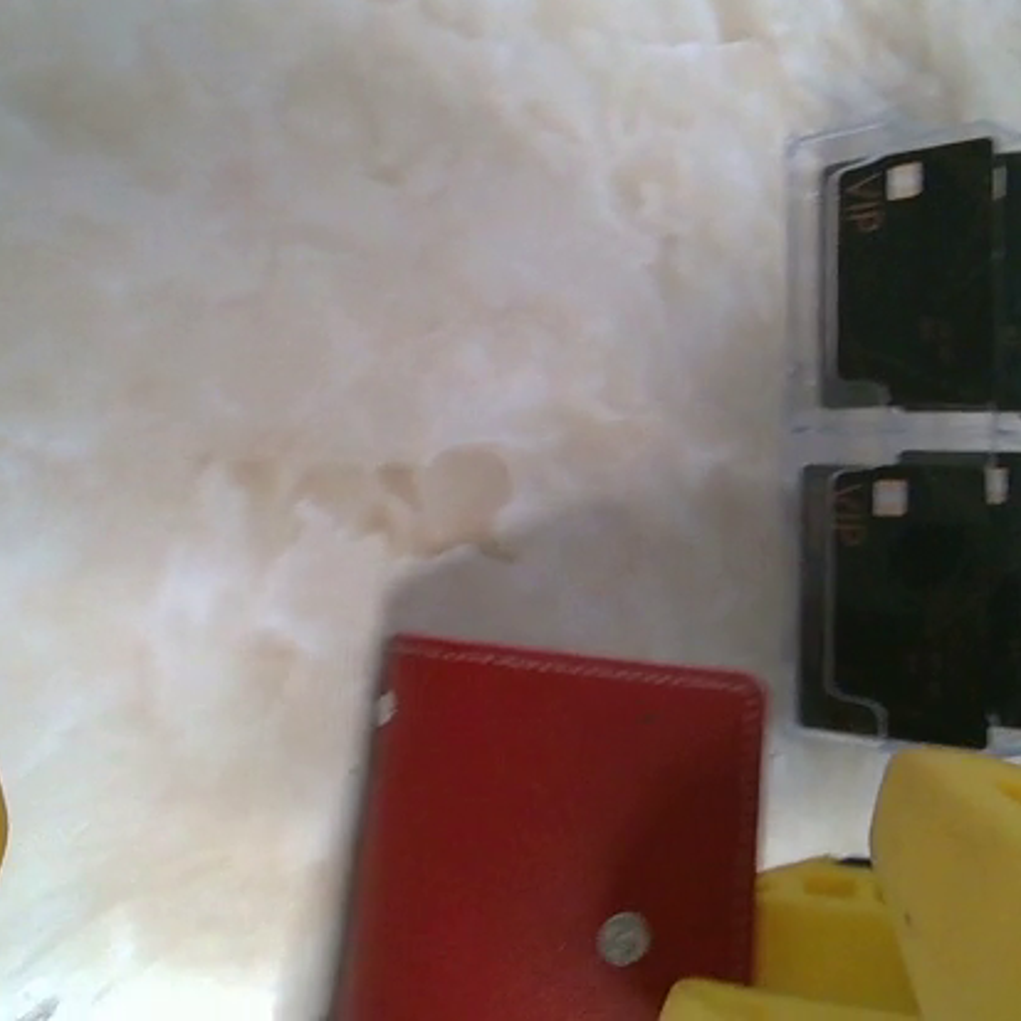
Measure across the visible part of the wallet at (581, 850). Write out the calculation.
Real size ≈ 8.1 cm
Edge pixels: (358, 826), (756, 870)
Size in pixels = √((756 − 358)² + (870 − 826)²) = 400 px
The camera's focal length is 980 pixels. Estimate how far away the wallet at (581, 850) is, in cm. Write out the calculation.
Distance from the camera = focal length × real size ÷ size in pixels = 980 × 8.1 ÷ 400 = 19.8 cm
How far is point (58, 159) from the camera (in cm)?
17.6
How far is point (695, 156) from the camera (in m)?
0.297
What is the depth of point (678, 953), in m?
0.185
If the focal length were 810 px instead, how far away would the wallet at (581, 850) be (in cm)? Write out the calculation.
Distance from the camera = focal length × real size ÷ size in pixels = 810 × 8.1 ÷ 400 = 16.4 cm
